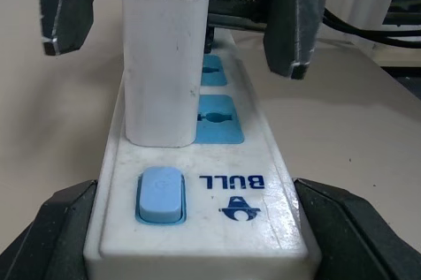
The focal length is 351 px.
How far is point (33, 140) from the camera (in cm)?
16.4
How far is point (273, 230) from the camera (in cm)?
8.6
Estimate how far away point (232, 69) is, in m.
0.156
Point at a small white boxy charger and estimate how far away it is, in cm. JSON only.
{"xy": [162, 59], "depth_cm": 9.2}
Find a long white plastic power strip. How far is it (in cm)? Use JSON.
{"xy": [195, 218], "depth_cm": 8.9}
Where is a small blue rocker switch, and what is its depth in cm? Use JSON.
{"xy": [159, 195], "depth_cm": 9.0}
